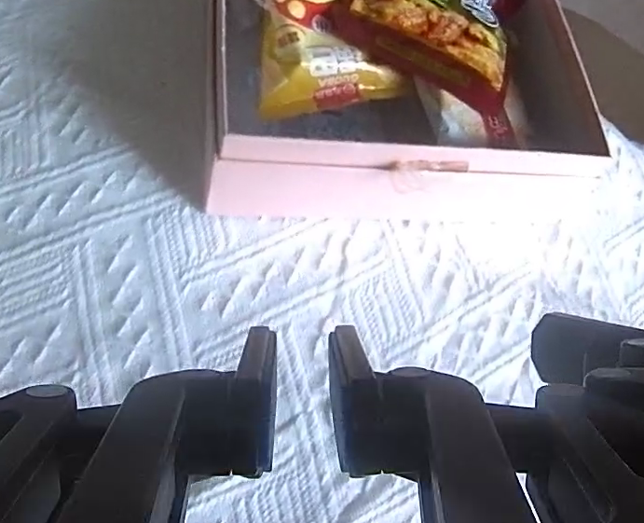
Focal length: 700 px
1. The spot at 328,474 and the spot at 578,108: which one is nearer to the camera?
spot at 328,474
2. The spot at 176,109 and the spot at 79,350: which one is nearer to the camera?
spot at 79,350
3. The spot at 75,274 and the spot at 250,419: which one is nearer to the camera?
spot at 250,419
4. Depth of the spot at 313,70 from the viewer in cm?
33.4
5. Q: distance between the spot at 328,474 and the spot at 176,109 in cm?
20.4
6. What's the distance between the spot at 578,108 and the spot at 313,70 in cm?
14.6
